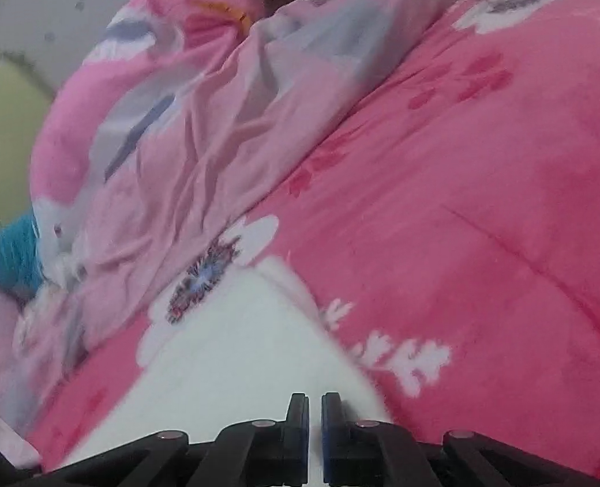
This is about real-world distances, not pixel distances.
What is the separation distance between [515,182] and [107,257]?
26.14 inches

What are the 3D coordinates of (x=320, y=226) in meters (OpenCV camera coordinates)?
(0.018, -0.015, 0.384)

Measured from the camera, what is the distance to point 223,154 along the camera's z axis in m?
0.601

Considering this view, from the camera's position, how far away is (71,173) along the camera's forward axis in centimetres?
90.2

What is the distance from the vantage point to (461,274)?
21.1cm

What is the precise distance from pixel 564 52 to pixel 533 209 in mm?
215

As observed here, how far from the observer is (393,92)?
1.739 ft

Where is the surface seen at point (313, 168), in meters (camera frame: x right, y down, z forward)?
(0.016, -0.092, 0.524)

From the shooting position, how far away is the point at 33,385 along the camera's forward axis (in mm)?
722

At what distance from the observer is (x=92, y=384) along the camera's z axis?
582 millimetres

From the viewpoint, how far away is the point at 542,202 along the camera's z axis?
206mm

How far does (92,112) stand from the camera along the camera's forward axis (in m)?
0.841

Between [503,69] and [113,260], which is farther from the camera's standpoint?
[113,260]

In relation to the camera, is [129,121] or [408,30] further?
[129,121]

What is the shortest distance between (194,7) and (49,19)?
1.987 meters

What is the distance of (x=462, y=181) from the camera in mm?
273

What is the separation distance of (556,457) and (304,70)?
0.612m

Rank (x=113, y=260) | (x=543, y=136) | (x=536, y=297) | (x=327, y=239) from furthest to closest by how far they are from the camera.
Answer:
(x=113, y=260)
(x=327, y=239)
(x=543, y=136)
(x=536, y=297)

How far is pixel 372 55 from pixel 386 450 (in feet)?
1.985

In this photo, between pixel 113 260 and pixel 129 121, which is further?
pixel 129 121

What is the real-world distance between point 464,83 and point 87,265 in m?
0.686

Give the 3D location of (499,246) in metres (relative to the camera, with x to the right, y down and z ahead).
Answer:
(0.102, 0.000, 0.206)

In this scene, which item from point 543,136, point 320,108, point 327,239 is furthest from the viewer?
point 320,108
